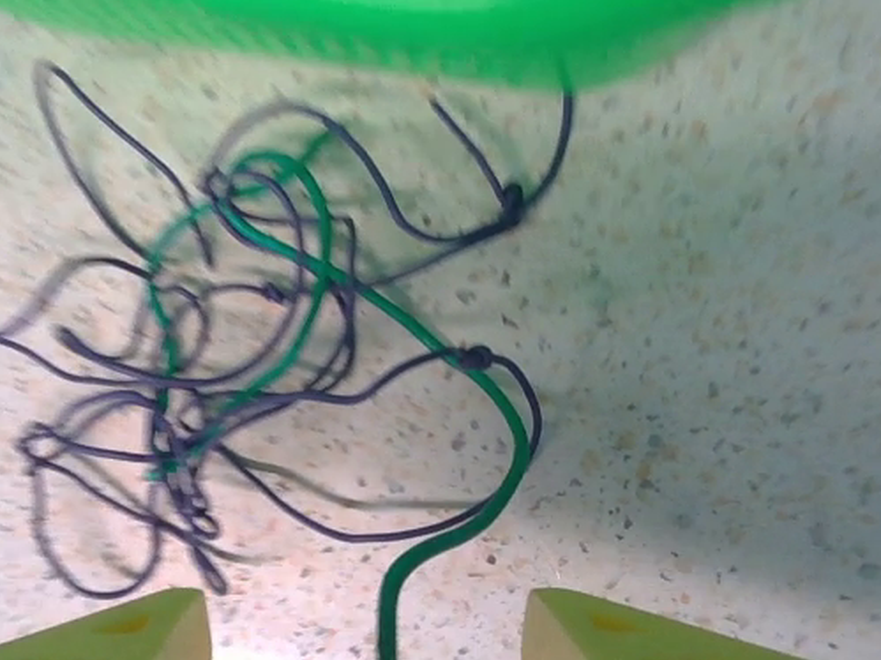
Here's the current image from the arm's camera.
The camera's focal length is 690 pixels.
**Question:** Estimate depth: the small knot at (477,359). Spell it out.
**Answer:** sixteen centimetres

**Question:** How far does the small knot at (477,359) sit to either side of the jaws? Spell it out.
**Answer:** three centimetres right

